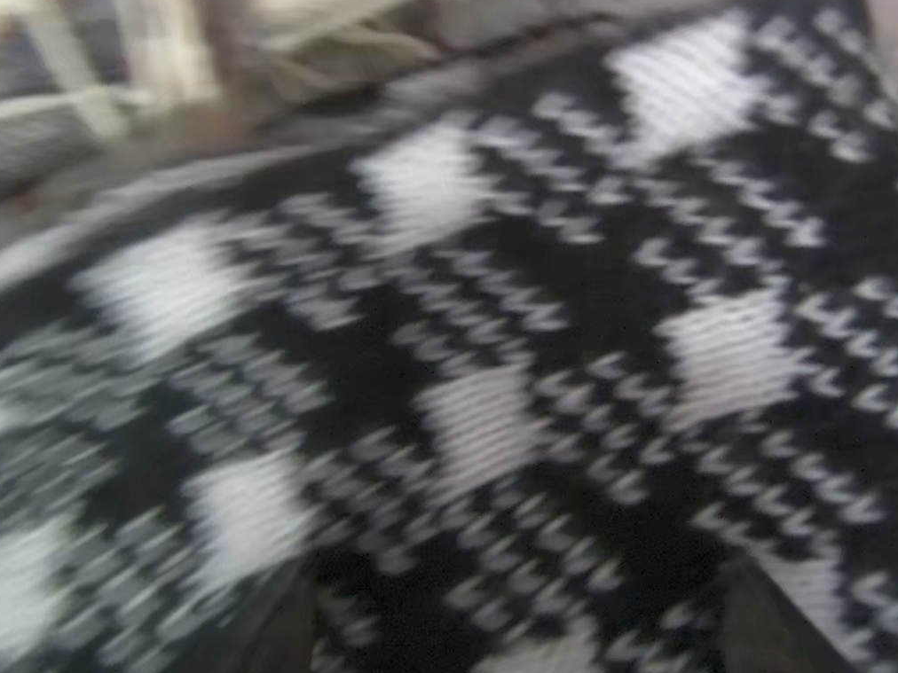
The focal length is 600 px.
Q: How far forward along the gripper's pointing direction does the scarf seen at (x=505, y=339) sit relative to the gripper's fingertips? Roughly is fine.
A: The scarf seen at (x=505, y=339): 22 millimeters.
Q: Is the scarf seen at (x=505, y=339) on the gripper's line, within 50 millimeters? Write 1 for yes and 0 for no.
A: 1
